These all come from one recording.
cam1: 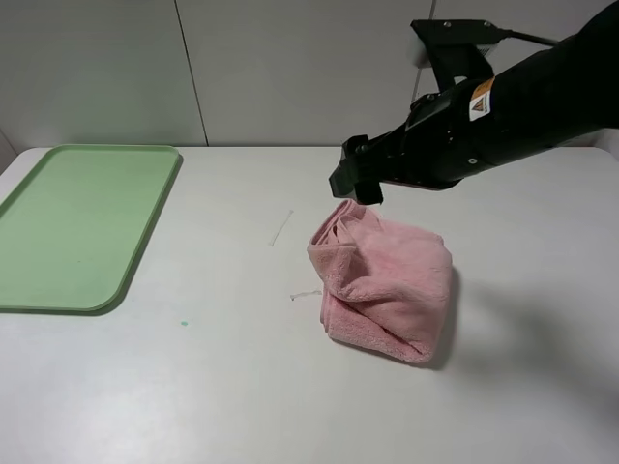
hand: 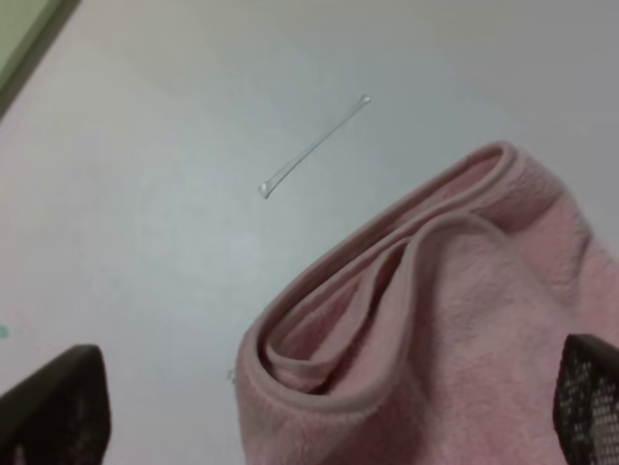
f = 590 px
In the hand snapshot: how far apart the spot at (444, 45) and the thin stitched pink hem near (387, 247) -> I get 6.1 inches.
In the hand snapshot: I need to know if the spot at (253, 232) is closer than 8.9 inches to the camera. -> No.
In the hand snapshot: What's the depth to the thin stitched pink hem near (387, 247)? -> Its depth is about 10.1 inches.
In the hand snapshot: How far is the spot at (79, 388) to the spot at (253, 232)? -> Best guess: 9.3 inches.
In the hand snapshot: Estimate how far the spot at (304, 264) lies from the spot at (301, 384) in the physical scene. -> 4.4 inches or so.
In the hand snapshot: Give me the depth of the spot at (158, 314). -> It's about 13.0 inches away.
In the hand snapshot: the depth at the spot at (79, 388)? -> 3.8 inches or so.
